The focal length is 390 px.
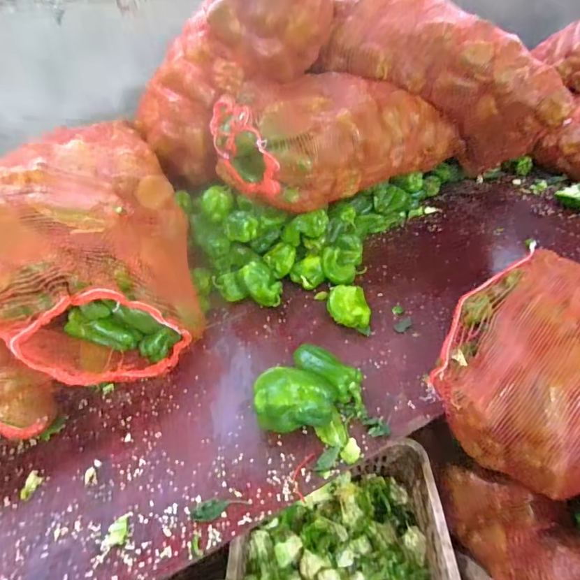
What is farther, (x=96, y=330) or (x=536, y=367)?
(x=96, y=330)

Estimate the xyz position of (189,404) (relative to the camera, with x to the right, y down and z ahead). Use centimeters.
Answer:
(-20.3, 23.1, 79.2)

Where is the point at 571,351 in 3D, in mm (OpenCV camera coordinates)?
(478, 104, 669)

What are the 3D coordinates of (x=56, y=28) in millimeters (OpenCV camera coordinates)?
(-656, -737, 1111)

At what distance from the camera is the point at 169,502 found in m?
0.640

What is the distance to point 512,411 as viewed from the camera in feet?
2.139

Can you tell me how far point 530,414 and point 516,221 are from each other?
0.844 metres

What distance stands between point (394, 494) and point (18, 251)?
86.9 cm

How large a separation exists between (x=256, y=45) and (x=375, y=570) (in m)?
1.148

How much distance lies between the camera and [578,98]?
1357 millimetres

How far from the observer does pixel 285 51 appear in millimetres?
1021

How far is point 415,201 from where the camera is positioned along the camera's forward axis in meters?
1.335

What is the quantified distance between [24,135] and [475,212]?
59.00 inches

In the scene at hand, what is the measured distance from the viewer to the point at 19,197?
72.1 cm

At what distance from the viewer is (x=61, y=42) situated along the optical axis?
3.726 feet

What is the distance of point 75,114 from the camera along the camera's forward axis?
1260mm

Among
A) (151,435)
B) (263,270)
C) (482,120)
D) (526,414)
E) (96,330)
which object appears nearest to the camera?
(526,414)

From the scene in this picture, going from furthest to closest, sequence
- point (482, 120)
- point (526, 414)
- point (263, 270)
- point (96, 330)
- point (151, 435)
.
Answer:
point (482, 120) → point (263, 270) → point (96, 330) → point (151, 435) → point (526, 414)

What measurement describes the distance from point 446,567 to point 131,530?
19.29 inches

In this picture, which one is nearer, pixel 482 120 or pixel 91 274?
pixel 91 274

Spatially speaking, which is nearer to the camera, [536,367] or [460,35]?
[536,367]

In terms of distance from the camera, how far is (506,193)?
57.84 inches

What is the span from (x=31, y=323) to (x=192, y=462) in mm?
371
